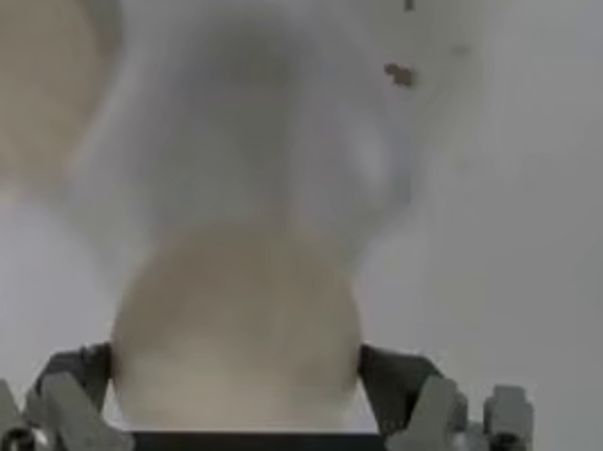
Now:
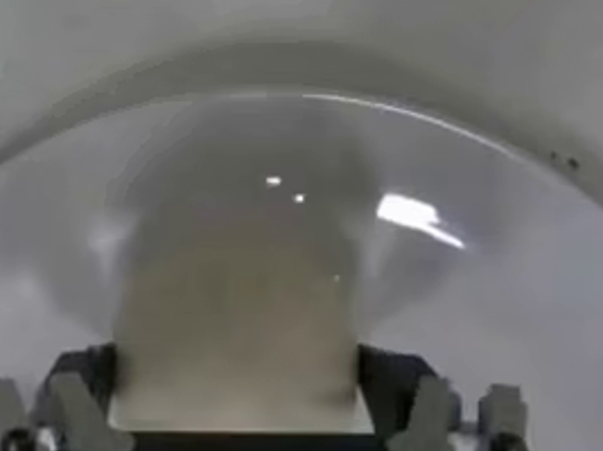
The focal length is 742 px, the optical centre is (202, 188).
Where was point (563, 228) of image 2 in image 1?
[292, 5]
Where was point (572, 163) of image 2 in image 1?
out of view
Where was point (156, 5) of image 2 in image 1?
out of view
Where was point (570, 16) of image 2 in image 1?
out of view
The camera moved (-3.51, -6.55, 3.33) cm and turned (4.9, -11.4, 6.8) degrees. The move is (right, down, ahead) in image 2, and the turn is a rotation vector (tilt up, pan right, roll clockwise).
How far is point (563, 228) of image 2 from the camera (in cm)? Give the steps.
In image 1: (292, 5)
Lens distortion: small
Corrected for the turn = (292, 5) rotated by (-4.9, 11.4, -6.8) degrees = (425, 46)
Parallax in y = 46 − 228 = -182 px
Pixels from centre = 46 − 188 = -142 px
Depth = (focal length × move down − pixels from centre × move ahead) ÷ parallax = (742 × (-6.55) − (-142) × 3.33) ÷ (-182) = (-4860.1 − (-472.86)) ÷ (-182) = -4387.24 ÷ (-182) = 24.1 cm
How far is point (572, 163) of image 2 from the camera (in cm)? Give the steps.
In image 1: out of view, so can't triangulate
Estimated depth ≈ 25.9 cm
